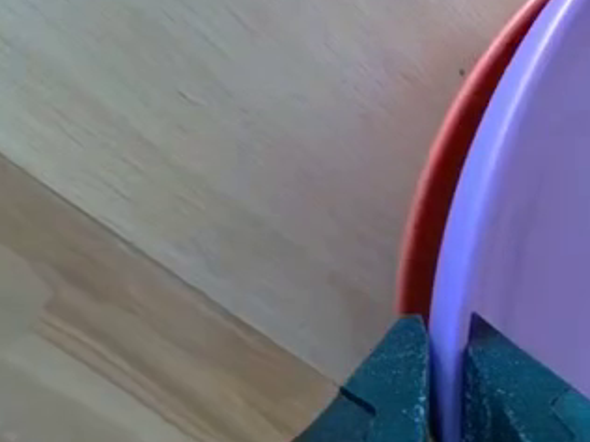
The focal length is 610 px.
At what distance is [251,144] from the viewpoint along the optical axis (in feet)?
0.49

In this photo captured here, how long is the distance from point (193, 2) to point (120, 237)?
0.06m

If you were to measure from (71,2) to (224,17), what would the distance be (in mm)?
32

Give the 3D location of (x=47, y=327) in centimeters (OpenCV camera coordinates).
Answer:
(-11.3, 5.0, 30.0)

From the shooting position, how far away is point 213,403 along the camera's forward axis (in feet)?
1.05

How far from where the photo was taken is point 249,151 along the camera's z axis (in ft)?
0.49

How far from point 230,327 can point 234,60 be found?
194 millimetres

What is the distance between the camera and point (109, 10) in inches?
5.52

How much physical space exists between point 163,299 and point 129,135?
0.17 m

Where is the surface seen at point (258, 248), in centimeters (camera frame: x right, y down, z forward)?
(-0.8, 0.7, 15.6)

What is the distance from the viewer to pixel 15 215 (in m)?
0.29

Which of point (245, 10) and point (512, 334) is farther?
point (245, 10)

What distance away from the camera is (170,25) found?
0.468ft

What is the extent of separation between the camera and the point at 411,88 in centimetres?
15.5

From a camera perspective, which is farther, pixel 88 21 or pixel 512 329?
pixel 88 21

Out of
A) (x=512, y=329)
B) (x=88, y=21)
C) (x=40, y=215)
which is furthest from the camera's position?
(x=40, y=215)

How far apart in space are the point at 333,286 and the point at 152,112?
0.06m

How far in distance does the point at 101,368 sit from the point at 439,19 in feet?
0.77

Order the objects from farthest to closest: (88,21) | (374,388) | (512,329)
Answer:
1. (88,21)
2. (512,329)
3. (374,388)

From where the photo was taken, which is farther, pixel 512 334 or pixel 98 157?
pixel 98 157

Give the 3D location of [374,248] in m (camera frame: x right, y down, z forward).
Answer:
(0.022, 0.008, 0.161)

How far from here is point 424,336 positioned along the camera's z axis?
0.298 feet

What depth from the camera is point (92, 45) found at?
5.54 inches
